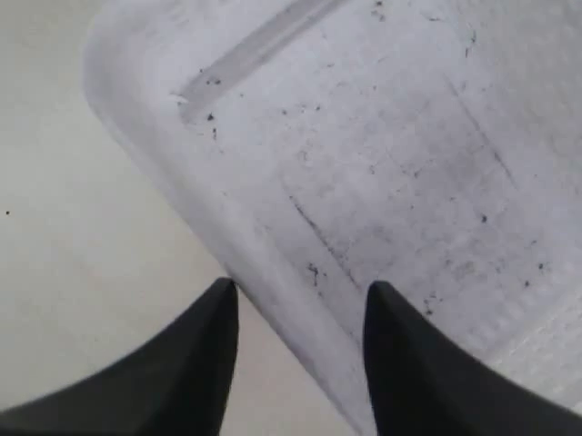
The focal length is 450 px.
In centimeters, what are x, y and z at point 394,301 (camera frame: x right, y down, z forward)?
(2.4, 2.3, 10.3)

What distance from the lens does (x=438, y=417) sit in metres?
0.065

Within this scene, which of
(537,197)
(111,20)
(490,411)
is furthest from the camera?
(537,197)

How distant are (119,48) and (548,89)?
202mm

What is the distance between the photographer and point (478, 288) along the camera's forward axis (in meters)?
0.230

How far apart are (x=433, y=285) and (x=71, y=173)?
17.8cm

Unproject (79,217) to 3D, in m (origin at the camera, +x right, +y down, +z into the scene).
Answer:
(-0.093, 0.008, 0.200)

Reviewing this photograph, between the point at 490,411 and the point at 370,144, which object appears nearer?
the point at 490,411

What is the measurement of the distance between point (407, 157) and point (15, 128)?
0.573 feet

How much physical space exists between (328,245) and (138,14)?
0.133m

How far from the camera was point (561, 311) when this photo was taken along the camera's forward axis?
0.779 ft

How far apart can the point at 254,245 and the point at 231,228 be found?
0.014 meters

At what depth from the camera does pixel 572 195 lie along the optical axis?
0.230 meters

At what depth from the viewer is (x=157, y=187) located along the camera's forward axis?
202 millimetres

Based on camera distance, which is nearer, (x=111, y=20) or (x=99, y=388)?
(x=99, y=388)

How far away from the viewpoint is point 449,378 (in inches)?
2.85

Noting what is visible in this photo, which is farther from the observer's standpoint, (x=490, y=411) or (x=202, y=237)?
(x=202, y=237)

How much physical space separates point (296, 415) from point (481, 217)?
0.135m

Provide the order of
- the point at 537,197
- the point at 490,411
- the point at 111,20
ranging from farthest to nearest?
1. the point at 537,197
2. the point at 111,20
3. the point at 490,411

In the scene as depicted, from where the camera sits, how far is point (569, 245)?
234 mm

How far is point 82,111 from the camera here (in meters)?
0.194

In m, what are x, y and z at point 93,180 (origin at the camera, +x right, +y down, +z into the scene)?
(-0.087, -0.009, 0.198)

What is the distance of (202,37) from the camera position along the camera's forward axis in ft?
0.635
